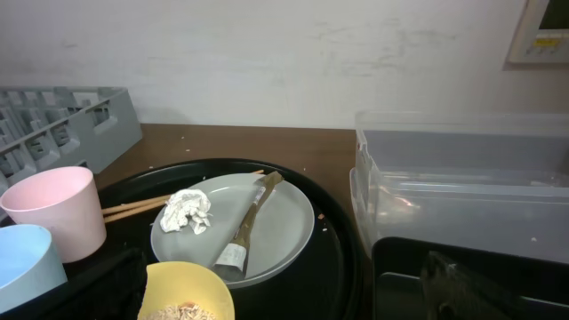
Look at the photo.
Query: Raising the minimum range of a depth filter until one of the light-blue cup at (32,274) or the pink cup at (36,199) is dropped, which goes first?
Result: The light-blue cup.
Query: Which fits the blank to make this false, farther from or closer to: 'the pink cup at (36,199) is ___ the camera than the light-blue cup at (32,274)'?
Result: Closer to.
